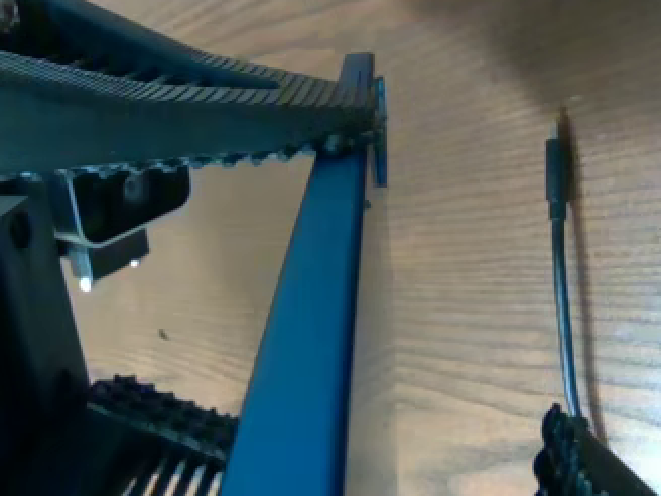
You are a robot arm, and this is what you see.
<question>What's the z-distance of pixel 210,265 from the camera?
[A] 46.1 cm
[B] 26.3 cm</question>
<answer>[A] 46.1 cm</answer>
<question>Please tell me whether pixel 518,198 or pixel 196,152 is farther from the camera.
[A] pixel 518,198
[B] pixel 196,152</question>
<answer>[A] pixel 518,198</answer>
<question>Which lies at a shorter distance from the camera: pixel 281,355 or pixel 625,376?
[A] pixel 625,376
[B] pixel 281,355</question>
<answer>[B] pixel 281,355</answer>
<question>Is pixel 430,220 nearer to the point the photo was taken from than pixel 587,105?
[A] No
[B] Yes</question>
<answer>[A] No</answer>
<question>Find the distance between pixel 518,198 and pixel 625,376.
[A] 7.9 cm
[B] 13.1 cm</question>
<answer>[A] 7.9 cm</answer>
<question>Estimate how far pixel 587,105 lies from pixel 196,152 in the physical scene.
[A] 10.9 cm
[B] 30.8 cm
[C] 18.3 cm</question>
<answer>[C] 18.3 cm</answer>
